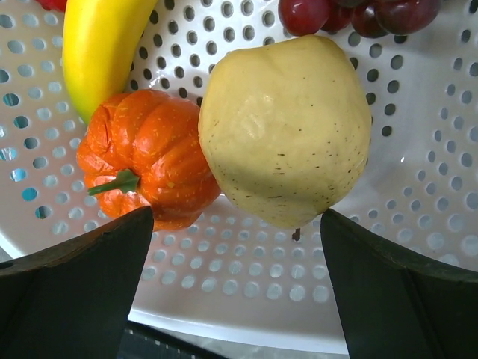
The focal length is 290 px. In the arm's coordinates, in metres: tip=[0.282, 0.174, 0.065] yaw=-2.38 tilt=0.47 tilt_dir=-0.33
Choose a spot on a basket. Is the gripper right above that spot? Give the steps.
Basket: pixel (229, 277)
Where the gripper would land: (255, 172)
Gap right in the image ≈ -0.007 m
Gap up in the image ≈ -0.052 m
Image right, in the arm's axes = (cos(yaw), sin(yaw)) = (cos(-2.38), sin(-2.38)) = (-0.724, -0.690)
Image up, in the arm's axes = (-sin(yaw), cos(yaw)) = (0.690, -0.724)
Move = gap right × image right + gap up × image up = -0.007 × (-0.724, -0.690) + (-0.052) × (0.690, -0.724) = (-0.031, 0.042) m
Goal = tip + move = (0.282, 0.174) + (-0.031, 0.042) = (0.251, 0.216) m
Distance to move = √((-0.031)² + 0.042²) = 0.052 m
Lined up (within 0.02 m)? 0.052 ≥ 0.02, so no
